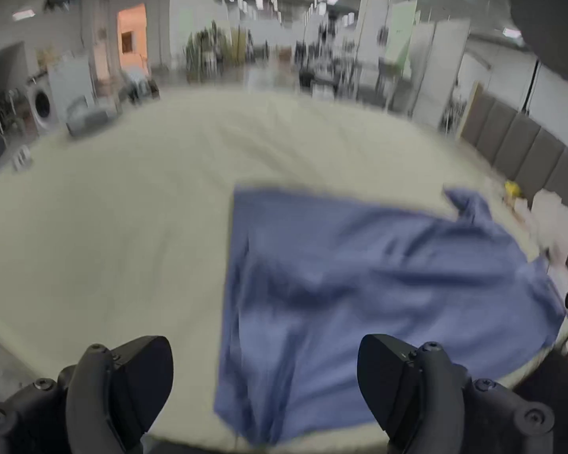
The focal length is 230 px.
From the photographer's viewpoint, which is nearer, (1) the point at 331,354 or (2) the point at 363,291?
(1) the point at 331,354

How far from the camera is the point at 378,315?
0.217 m

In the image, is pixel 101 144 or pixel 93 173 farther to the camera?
pixel 101 144

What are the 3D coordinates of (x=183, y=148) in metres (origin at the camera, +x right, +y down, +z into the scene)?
(-0.202, -0.162, 0.408)

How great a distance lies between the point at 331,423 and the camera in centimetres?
13.9

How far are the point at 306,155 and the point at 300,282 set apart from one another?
298 millimetres

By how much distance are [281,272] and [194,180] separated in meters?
0.212

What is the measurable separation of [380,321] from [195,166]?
14.18 inches

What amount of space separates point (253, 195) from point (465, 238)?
382 mm

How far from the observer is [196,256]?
0.235m

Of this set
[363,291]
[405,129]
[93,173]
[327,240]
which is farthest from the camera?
[405,129]

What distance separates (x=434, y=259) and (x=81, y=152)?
2.493 feet

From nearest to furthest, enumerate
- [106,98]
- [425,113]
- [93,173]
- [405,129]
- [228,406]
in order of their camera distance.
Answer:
1. [228,406]
2. [93,173]
3. [106,98]
4. [405,129]
5. [425,113]

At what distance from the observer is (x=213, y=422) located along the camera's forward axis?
12.7cm

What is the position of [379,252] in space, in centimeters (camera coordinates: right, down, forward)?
(12.4, 3.2, 27.4)

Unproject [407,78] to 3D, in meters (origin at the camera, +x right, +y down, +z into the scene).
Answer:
(2.062, -2.426, 2.819)

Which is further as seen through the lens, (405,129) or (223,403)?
(405,129)

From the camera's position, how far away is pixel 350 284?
0.235m

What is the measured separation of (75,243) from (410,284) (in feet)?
1.444

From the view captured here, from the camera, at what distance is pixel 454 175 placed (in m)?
0.557

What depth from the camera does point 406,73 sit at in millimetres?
2773

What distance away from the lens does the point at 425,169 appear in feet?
1.732

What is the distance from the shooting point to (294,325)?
0.655 feet
